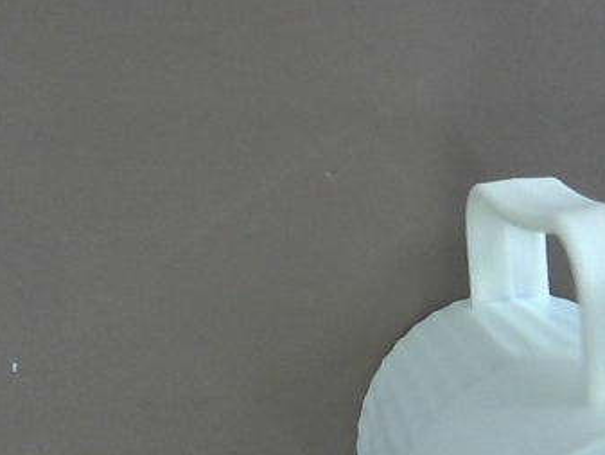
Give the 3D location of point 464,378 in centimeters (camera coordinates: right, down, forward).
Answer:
(3.2, 3.0, 16.8)

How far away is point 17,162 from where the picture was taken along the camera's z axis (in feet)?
0.664

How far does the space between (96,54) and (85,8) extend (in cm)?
1.1

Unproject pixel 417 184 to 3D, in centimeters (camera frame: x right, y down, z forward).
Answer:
(2.9, -1.1, 20.8)

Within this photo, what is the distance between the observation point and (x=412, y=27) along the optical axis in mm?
202

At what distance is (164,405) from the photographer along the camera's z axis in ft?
0.695

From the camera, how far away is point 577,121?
0.207m

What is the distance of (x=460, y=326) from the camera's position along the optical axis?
194mm

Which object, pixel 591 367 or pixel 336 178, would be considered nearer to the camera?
pixel 591 367

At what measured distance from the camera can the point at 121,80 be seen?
20.1cm

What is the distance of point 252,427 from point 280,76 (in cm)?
8.8

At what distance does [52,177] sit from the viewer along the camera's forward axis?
203 millimetres

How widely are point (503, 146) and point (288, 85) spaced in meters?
0.056

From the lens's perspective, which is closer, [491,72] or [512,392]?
[512,392]

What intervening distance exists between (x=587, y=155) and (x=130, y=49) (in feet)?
0.381

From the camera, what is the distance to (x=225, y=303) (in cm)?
20.9

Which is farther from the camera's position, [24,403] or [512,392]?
[24,403]

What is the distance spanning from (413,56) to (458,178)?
3.2 centimetres

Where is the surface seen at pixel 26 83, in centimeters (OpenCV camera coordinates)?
(-6.6, -3.5, 20.0)

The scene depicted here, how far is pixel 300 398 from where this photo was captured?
213 mm
